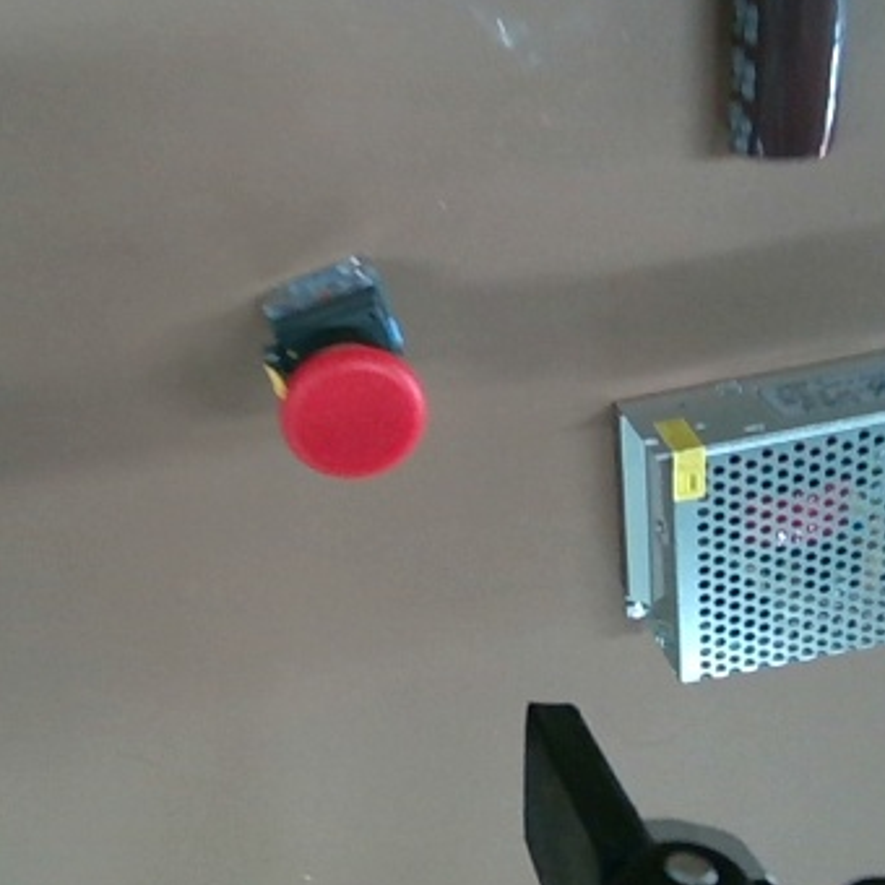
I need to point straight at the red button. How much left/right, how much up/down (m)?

Right 0.025 meters / up 0.039 meters

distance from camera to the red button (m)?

0.264 meters

